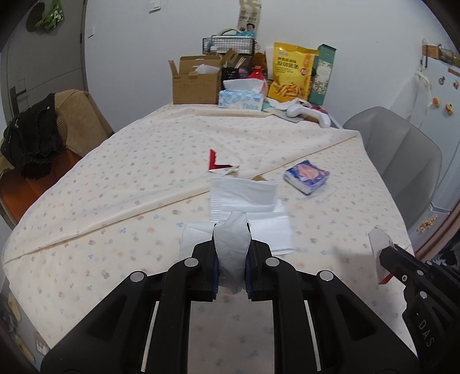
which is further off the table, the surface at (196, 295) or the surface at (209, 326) surface at (196, 295)
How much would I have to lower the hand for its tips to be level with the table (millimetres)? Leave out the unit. 62
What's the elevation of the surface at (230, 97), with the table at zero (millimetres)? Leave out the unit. 39
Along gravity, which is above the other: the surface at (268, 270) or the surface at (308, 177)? surface at (268, 270)
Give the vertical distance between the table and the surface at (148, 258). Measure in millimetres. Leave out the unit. 0
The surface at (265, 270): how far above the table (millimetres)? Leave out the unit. 96
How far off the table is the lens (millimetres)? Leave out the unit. 175
